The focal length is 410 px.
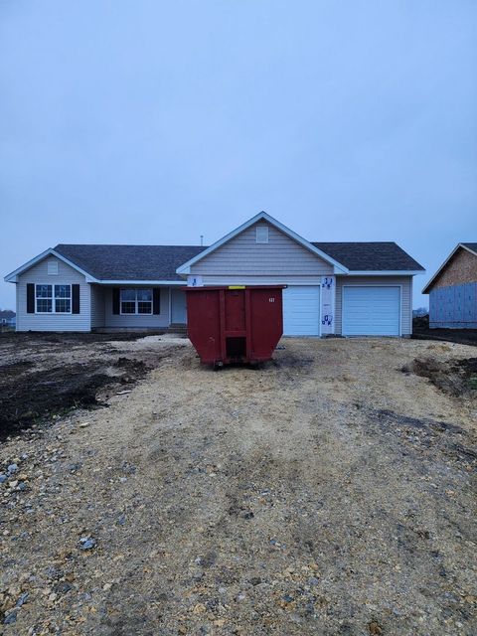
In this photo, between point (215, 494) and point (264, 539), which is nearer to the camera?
point (264, 539)

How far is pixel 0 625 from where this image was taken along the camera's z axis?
2.49 m

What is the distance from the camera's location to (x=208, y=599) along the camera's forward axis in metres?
2.67

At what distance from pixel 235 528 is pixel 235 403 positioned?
313 centimetres

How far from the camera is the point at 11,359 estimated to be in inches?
426

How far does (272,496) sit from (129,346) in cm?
979

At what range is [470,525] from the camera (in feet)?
11.5

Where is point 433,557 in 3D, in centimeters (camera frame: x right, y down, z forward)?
(147, 181, 310)

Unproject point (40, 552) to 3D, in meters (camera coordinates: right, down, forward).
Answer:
(-1.51, 1.78, 3.13)

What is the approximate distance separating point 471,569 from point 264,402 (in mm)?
3818

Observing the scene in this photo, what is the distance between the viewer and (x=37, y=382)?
797 centimetres

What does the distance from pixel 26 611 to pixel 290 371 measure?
670cm

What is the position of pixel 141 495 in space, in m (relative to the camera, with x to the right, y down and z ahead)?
(-0.91, 1.67, 3.87)

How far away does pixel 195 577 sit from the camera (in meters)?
2.86

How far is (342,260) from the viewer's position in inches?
655

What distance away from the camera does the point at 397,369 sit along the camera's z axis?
8953 mm

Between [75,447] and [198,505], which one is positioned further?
[75,447]

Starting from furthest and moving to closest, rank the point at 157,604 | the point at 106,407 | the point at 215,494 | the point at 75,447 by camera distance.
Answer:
1. the point at 106,407
2. the point at 75,447
3. the point at 215,494
4. the point at 157,604

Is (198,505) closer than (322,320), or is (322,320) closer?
(198,505)

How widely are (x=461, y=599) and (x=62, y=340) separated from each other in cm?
1516

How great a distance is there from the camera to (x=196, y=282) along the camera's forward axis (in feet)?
49.7

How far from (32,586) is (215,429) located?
2.83 meters

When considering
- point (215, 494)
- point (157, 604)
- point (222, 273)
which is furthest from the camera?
point (222, 273)
